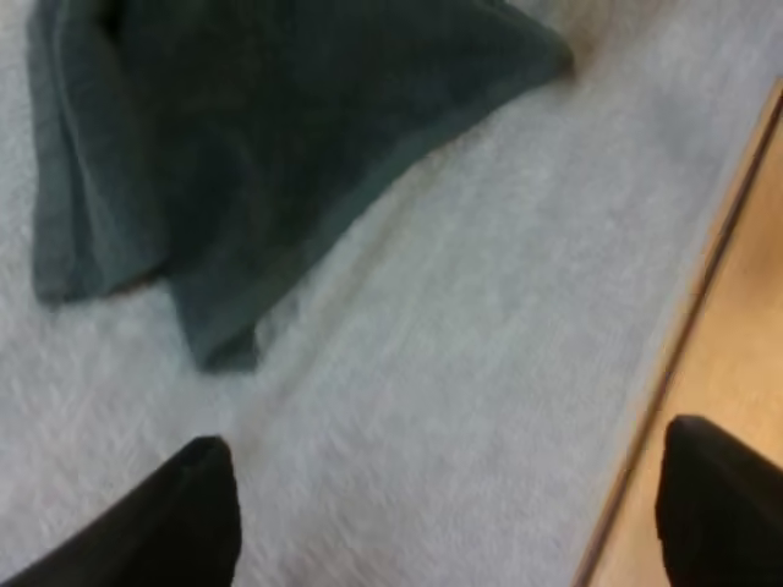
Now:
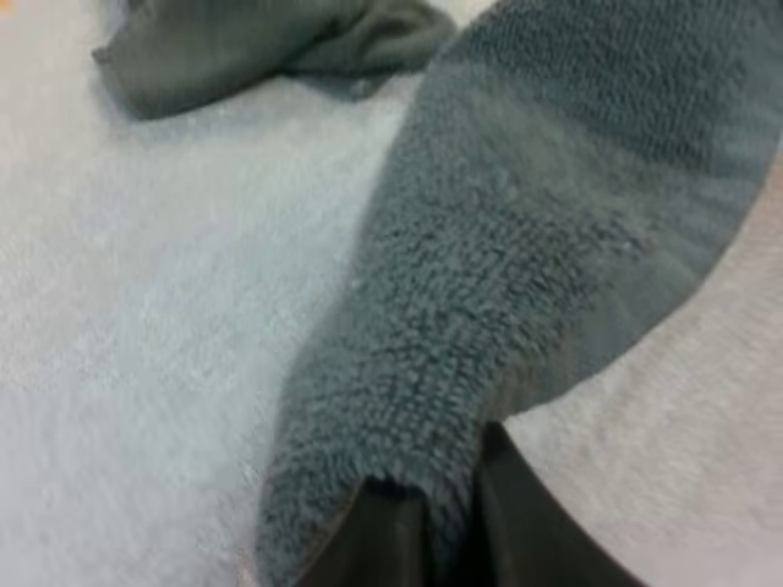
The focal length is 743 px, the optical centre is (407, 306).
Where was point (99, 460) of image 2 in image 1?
out of view
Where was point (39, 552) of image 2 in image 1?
out of view
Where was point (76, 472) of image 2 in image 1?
out of view
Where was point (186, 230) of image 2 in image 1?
out of view
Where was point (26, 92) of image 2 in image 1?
out of view
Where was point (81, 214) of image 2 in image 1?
out of view
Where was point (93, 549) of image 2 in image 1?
out of view
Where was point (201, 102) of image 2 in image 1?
out of view
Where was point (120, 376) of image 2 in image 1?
out of view
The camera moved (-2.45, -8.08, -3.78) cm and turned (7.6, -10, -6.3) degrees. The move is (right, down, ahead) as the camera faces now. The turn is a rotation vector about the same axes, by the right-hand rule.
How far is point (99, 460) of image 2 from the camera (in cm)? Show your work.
In image 1: out of view, so can't triangulate
Depth ≈ 38.5 cm
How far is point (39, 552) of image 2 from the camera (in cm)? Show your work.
In image 1: out of view, so can't triangulate
Depth ≈ 36.6 cm
